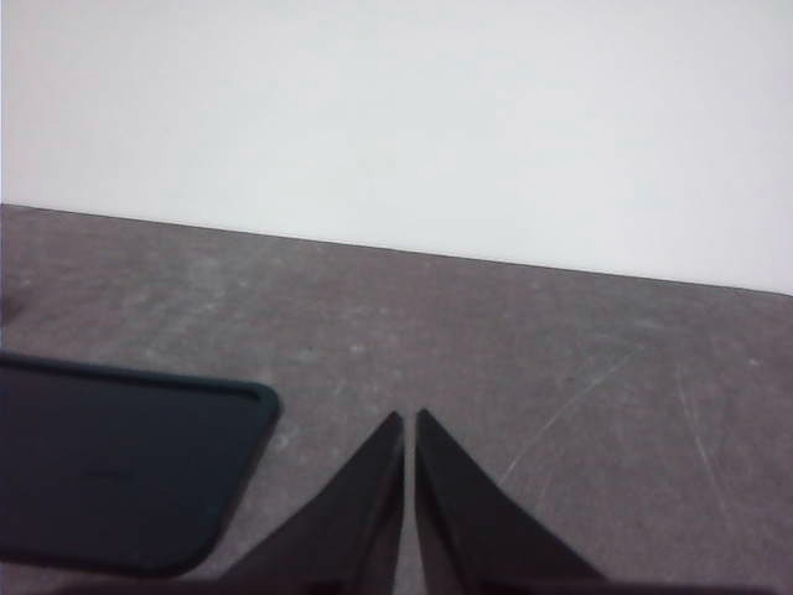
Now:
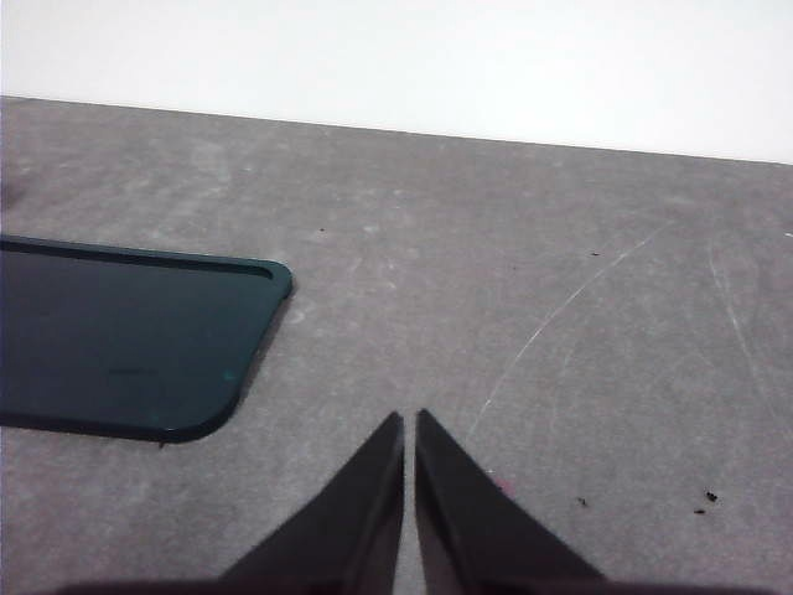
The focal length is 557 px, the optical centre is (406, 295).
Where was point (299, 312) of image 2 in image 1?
[283, 438]
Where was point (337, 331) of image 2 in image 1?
[320, 459]
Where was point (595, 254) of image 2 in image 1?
[570, 379]
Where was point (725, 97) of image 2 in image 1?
[688, 228]
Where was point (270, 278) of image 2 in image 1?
[257, 401]
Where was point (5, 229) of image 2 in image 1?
[5, 346]
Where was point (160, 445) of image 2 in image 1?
[140, 580]
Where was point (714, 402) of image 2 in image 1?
[684, 540]
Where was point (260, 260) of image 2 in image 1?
[248, 383]
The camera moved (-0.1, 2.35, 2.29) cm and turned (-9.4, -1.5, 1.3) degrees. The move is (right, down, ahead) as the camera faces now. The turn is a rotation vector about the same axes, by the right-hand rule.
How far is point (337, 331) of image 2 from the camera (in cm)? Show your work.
Same point in image 1: (320, 459)
Lens distortion: small
Without the rotation = (320, 459) rotated by (9.4, 1.5, -1.3) degrees = (340, 365)
Parallax in y = 365 - 331 = 34 px
Pixels from centre = 365 - 295 = 70 px
Depth = (focal length · move down - pixels from centre · move ahead) / parallax = (557 · 2.35 - 70 · 2.29) / 34 = (1308.95 - 160.3) / 34 = 1148.65 / 34 = 33.8 cm
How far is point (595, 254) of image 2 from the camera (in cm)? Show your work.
Same point in image 1: (570, 379)
Lens distortion: small
Without the rotation = (570, 379) rotated by (9.4, 1.5, -1.3) degrees = (585, 283)
Parallax in y = 283 - 254 = 29 px
Pixels from centre = 283 - 295 = -12 px
Depth = (focal length · move down - pixels from centre · move ahead) / parallax = (557 · 2.35 - (-12) · 2.29) / 29 = (1308.95 - (-27.48)) / 29 = 1336.43 / 29 = 46.1 cm
